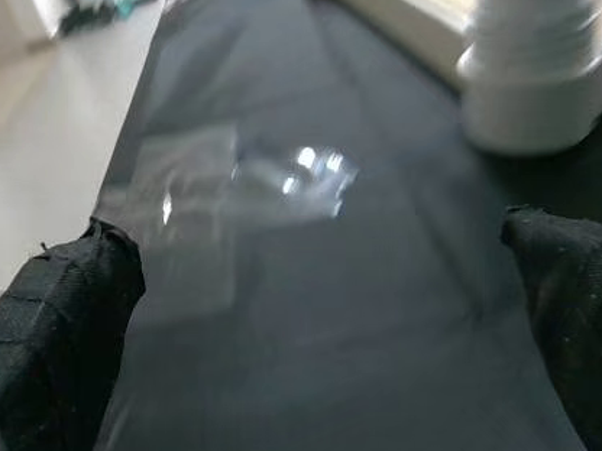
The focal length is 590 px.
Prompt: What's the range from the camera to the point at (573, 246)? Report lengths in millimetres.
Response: 85 millimeters, roughly.

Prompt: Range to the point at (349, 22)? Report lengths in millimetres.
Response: 405 millimeters, roughly.

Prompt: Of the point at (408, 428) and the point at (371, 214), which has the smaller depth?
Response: The point at (408, 428) is nearer.

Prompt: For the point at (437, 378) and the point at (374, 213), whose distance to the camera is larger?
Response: The point at (374, 213) lies farther out.

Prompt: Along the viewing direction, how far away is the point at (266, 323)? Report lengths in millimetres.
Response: Looks like 187 millimeters.

